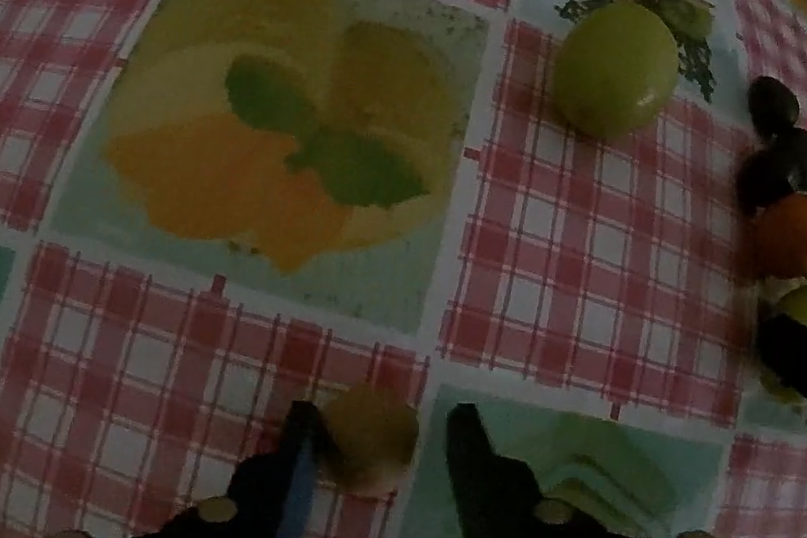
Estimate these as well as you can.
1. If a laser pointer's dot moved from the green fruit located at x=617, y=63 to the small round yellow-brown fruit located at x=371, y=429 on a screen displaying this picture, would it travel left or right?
left
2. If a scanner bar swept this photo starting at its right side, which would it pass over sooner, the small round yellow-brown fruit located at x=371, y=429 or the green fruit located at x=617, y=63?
the green fruit
